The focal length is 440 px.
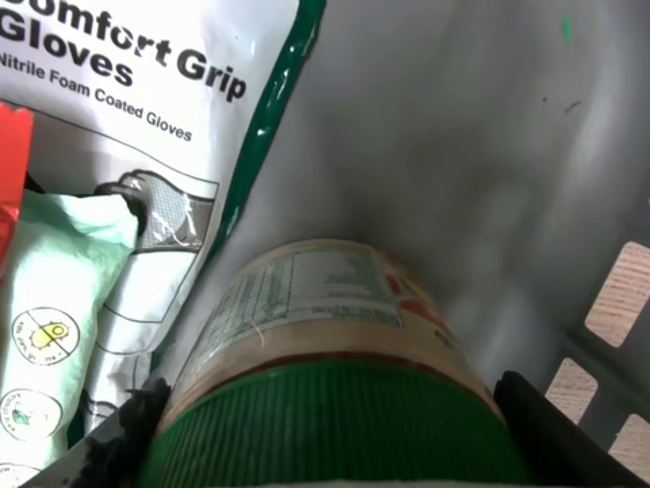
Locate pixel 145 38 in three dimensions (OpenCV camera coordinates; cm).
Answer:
(-3.5, -4.1, 8.9)

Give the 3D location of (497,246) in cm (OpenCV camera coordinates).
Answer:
(5.1, 0.1, 12.6)

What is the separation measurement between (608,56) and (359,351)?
0.103 m

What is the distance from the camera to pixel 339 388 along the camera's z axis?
65 millimetres

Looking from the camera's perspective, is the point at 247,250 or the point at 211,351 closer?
the point at 211,351

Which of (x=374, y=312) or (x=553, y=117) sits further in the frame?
(x=553, y=117)

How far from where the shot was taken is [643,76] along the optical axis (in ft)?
0.348

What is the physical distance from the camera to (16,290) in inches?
3.51

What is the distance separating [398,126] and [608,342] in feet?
0.255

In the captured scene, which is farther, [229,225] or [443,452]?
[229,225]

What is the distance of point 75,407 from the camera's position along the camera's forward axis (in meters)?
0.104

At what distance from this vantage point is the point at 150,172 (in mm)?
99

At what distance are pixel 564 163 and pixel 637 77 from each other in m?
0.027

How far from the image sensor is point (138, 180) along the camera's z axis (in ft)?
0.330

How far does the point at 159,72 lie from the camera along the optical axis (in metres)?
0.091

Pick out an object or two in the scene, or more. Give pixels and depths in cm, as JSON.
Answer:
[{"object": "jar", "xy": [321, 319], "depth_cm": 8.0}]

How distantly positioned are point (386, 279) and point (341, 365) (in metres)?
0.033

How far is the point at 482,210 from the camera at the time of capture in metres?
0.122
